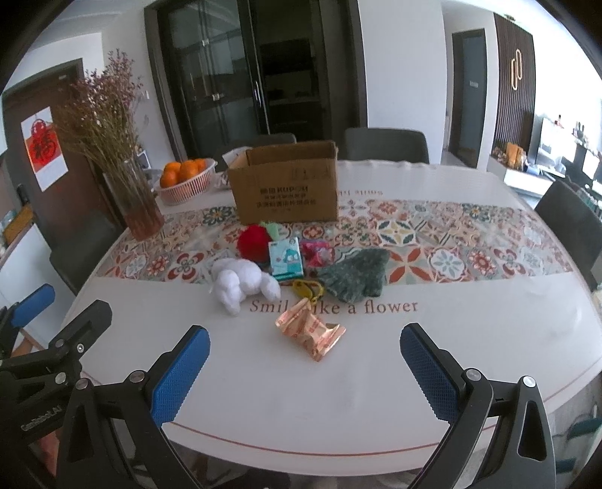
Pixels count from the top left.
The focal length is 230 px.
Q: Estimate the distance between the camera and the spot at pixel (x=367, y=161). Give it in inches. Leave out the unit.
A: 30.9
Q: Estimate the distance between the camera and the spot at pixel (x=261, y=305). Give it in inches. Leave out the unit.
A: 14.9
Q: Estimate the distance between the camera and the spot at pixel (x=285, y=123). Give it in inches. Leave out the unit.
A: 119.3
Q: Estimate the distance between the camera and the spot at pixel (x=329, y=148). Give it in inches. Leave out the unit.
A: 20.8
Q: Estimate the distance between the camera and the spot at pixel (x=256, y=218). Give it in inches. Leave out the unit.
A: 20.8
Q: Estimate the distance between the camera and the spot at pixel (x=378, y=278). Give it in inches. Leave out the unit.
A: 13.7
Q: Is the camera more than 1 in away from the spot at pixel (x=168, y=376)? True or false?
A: true
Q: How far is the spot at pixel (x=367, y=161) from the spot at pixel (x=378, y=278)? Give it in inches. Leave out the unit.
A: 23.6
